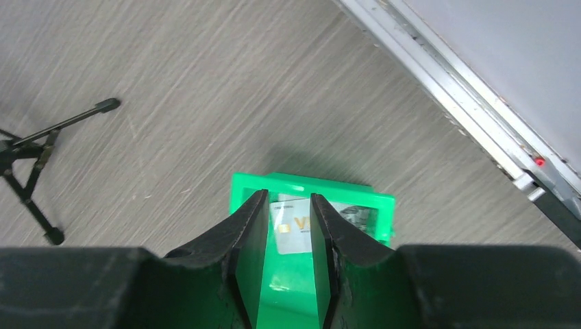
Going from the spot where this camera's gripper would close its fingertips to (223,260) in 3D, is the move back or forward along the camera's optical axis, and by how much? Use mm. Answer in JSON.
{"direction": "back", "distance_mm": 84}

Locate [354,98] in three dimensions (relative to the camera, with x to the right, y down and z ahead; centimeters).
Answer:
(5.8, -6.3, 27.6)

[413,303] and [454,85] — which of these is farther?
[454,85]

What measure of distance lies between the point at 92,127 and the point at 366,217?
0.322 meters

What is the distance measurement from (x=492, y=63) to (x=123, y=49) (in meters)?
0.363

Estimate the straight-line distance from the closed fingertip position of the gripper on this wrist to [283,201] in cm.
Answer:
14.5

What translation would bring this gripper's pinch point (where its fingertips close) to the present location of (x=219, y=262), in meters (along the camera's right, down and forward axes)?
(-0.012, 0.003, -0.088)

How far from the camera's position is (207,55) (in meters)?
0.302

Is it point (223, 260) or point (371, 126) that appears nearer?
point (223, 260)

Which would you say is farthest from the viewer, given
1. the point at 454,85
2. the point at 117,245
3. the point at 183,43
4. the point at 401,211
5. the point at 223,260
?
the point at 117,245

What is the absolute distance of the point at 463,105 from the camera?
0.841 feet

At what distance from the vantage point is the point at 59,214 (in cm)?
36.4

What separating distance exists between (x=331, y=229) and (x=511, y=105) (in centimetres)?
24.3

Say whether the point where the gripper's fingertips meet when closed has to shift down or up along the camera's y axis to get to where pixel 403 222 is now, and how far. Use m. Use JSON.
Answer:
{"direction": "down", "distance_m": 0.037}

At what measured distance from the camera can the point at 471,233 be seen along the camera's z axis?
0.877ft

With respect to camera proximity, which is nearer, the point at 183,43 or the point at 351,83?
the point at 351,83

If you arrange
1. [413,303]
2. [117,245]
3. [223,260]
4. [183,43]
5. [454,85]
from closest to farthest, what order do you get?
[413,303], [223,260], [454,85], [183,43], [117,245]

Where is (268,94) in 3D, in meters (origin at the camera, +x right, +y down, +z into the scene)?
(-0.024, -0.071, 0.293)

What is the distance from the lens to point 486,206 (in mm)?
262

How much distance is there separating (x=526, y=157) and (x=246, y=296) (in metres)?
0.275

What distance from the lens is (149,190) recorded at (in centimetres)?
33.3

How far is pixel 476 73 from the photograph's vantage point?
24.9 cm

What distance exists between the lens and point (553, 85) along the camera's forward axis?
0.794 ft

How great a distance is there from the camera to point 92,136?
0.341 m

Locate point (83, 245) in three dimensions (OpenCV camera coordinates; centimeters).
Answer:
(-25.8, 9.9, 36.2)

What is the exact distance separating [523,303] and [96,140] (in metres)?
0.402

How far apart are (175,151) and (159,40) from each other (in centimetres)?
11.8
